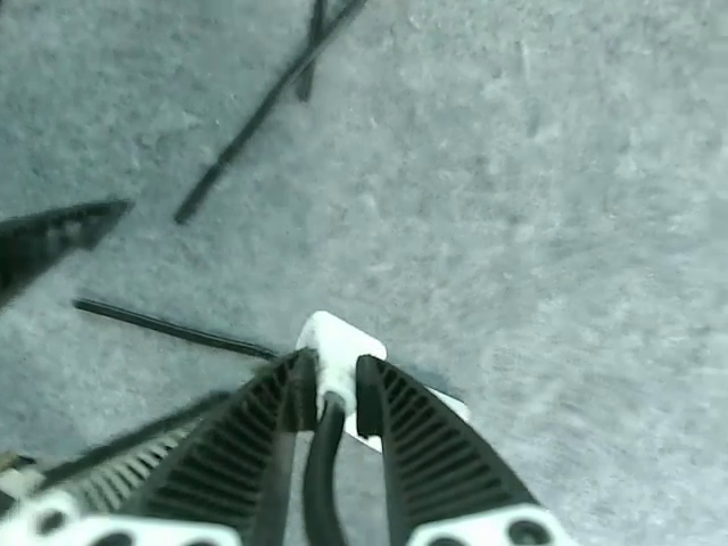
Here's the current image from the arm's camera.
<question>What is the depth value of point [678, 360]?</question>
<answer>21.8 cm.</answer>
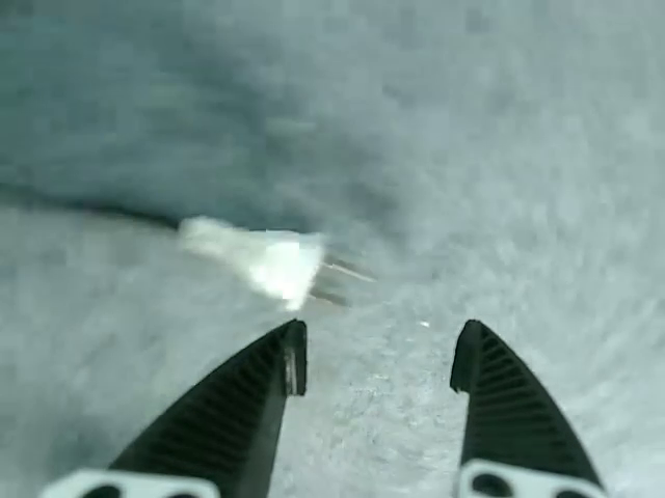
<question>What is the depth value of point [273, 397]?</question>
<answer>10.1 cm.</answer>
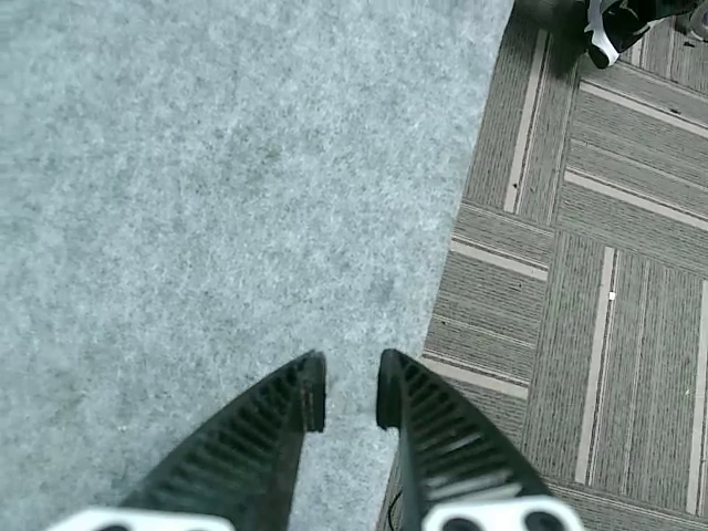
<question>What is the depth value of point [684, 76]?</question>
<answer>130.5 cm.</answer>
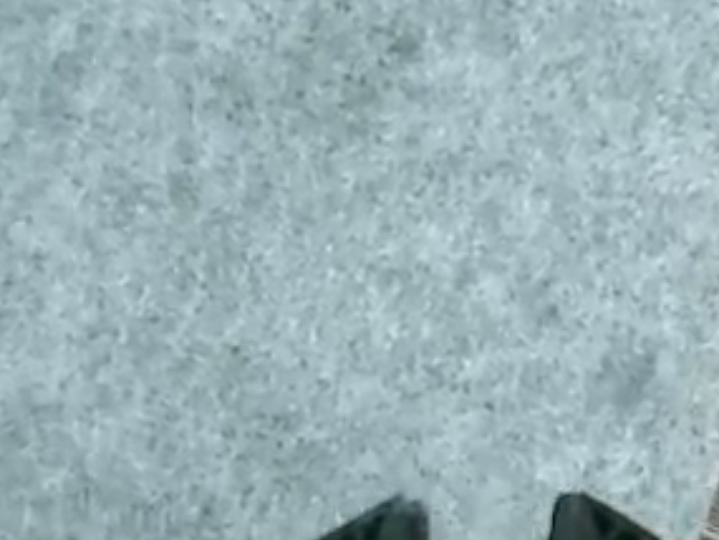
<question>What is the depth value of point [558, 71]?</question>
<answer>18.6 cm.</answer>
